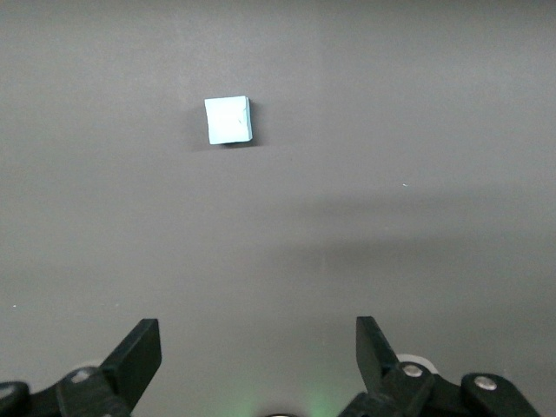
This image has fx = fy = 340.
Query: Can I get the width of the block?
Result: 59 mm
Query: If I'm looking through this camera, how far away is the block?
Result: 476 mm
